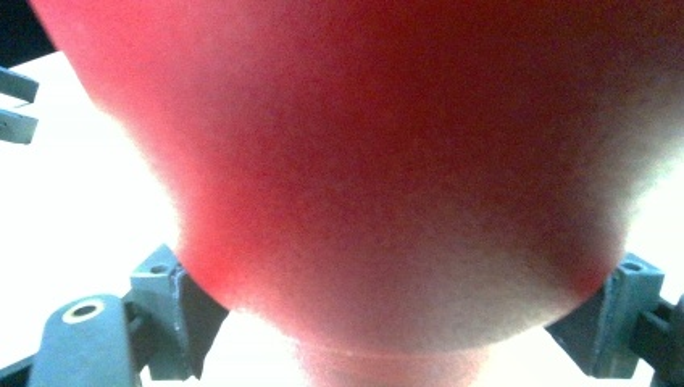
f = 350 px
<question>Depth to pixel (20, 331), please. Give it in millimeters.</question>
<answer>Around 161 mm.</answer>
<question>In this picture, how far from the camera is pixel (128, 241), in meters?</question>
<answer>That's 0.199 m.</answer>
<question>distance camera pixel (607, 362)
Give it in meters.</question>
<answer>I'd say 0.069 m.</answer>
